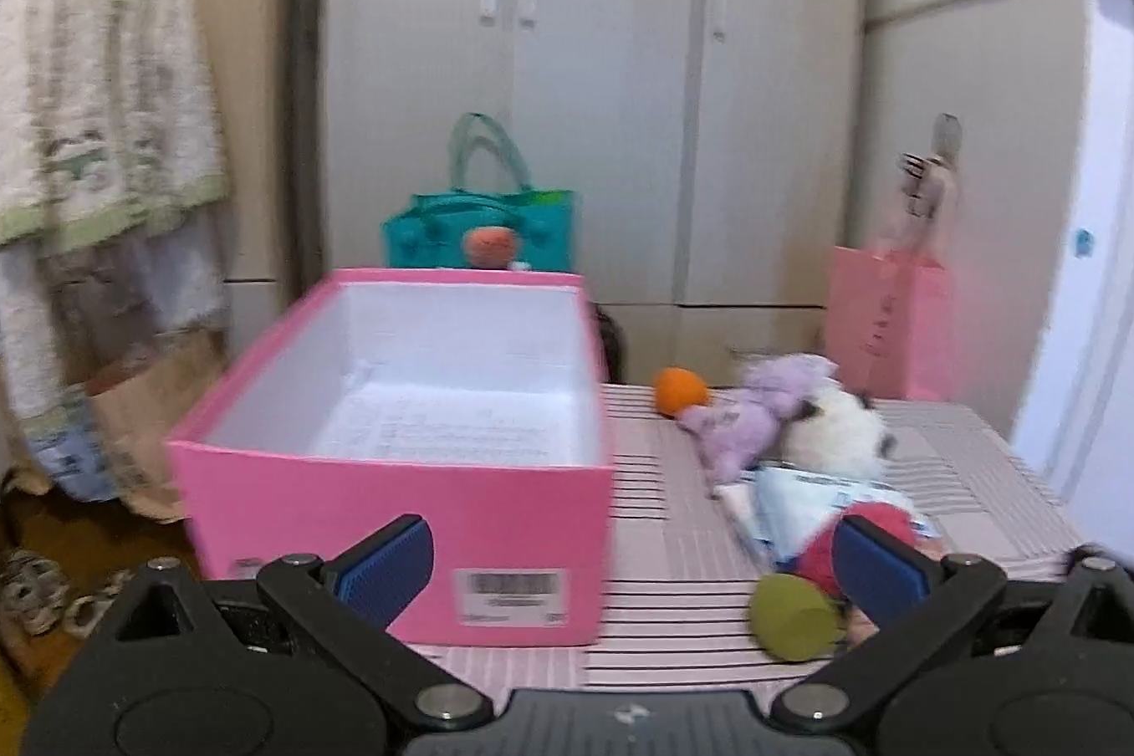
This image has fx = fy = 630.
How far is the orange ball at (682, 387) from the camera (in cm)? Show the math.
True span: about 4.3 cm
Edge pixels: (654, 399), (701, 379)
Span in the image = sqrt((701 - 654)^2 + (399 - 379)^2) = 51 px
Distance = focal length * true span / span in the image = 630 * 4.3 / 51 = 53.1 cm
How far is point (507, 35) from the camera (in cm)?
100.1
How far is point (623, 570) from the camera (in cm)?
35.4
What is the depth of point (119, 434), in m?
0.899
